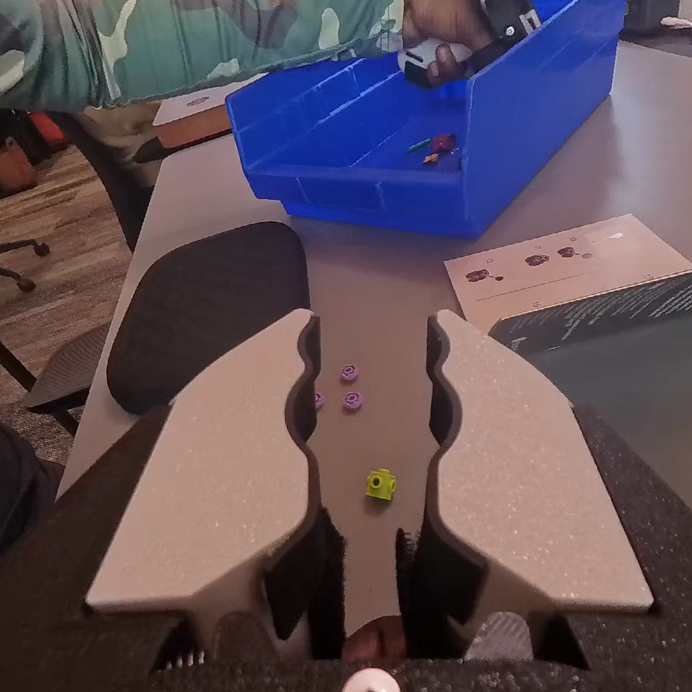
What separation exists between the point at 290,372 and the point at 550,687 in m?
0.069

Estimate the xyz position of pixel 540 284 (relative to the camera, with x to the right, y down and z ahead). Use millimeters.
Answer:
(110, -35, 280)

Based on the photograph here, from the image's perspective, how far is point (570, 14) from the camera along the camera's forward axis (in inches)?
12.78

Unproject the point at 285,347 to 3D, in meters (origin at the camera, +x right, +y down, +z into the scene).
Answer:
(-0.012, 0.000, 0.111)

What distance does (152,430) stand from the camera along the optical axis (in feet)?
0.297

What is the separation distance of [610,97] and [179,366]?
0.444 metres

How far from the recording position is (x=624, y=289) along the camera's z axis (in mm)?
168

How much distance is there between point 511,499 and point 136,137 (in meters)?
1.142

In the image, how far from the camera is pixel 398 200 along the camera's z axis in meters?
0.340

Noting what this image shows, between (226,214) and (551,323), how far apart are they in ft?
1.238

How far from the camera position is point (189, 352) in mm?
307

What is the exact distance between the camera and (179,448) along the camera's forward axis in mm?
87

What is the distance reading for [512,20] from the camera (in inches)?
14.23

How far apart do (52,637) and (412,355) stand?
0.224 meters

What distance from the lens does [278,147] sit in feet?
1.398

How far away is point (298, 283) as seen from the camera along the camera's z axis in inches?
13.44

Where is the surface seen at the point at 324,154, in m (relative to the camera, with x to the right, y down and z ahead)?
(-0.017, -0.172, 0.460)
